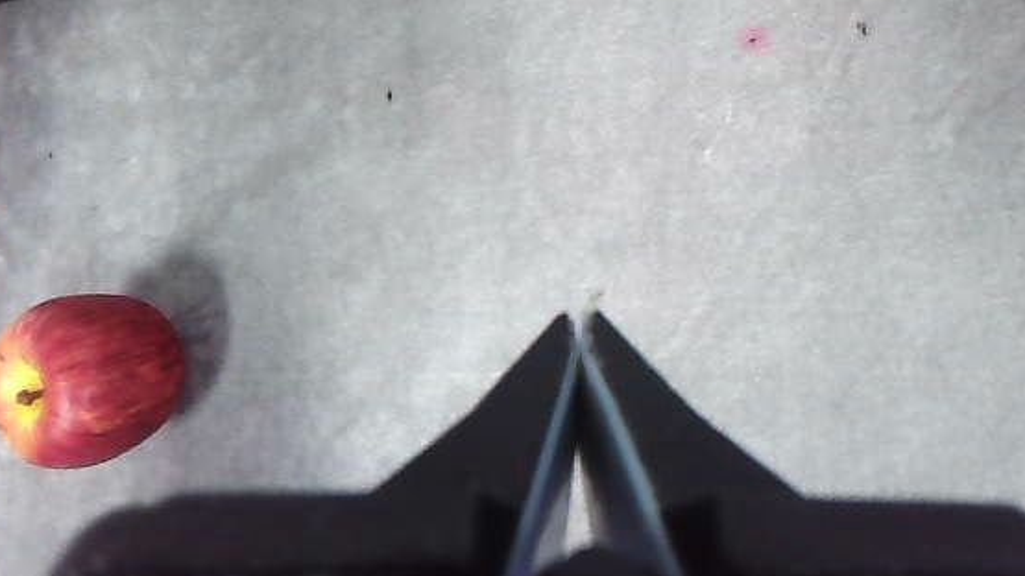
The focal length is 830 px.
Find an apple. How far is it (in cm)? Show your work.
Pixel: (82, 377)
Endpoints: (83, 296), (83, 466)
Apparent size = 466 - 296 = 170 px
Actual size ≈ 7.0 cm
Distance from the camera = focal length × actual size / apparent size = 830 × 7.0 / 170 = 34.2 cm
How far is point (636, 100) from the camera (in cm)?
31.9
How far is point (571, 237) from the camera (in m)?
0.324
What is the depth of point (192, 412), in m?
0.390
